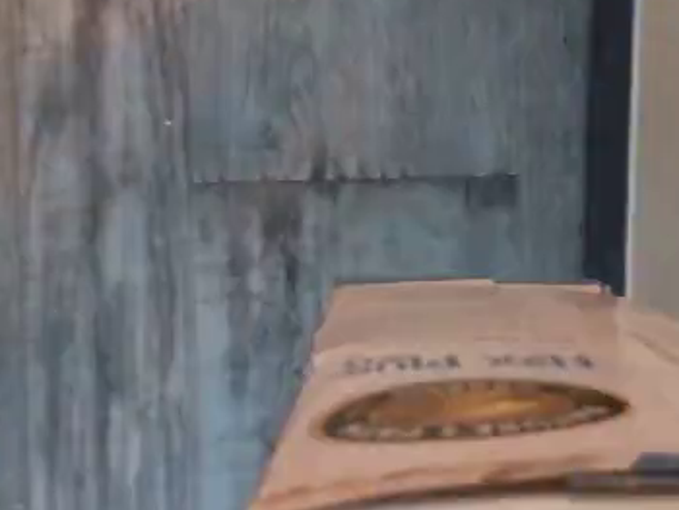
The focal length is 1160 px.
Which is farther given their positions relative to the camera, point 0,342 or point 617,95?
point 0,342

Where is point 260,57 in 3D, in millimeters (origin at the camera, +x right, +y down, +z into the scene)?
(-31, -79, 465)

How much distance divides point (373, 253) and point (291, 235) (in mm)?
34

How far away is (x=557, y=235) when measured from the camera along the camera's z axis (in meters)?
0.47

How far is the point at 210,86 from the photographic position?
466 mm

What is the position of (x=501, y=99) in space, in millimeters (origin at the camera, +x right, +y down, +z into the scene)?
(65, -62, 467)

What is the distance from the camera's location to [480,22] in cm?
46.5

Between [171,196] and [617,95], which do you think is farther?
[171,196]

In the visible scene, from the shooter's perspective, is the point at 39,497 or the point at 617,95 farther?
the point at 39,497

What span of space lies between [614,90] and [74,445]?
0.833 feet

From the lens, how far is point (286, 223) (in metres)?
0.47

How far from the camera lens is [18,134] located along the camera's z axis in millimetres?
467

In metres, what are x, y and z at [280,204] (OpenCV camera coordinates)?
(-0.024, -0.020, 0.469)

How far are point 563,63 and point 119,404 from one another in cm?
22.5

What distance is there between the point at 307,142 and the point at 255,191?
0.094 ft

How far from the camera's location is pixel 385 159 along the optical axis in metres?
0.47

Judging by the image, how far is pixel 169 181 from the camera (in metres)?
0.47

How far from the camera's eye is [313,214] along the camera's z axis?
470 mm

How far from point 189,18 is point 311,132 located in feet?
0.22

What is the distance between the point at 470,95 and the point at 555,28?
0.140 ft

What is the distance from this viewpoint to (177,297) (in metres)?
0.47
